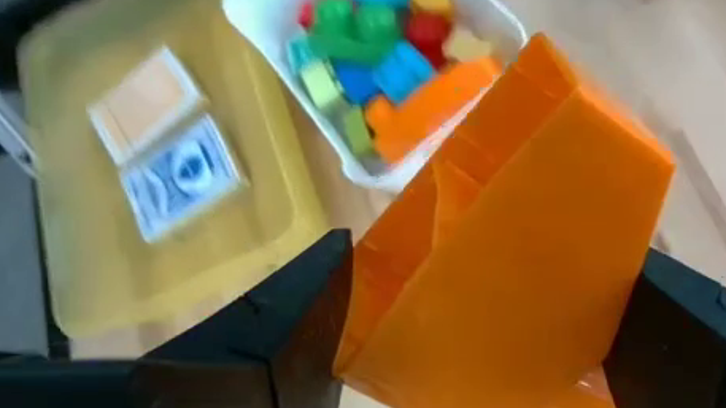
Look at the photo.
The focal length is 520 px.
The true width of the orange block at (509, 250) is 63 mm.
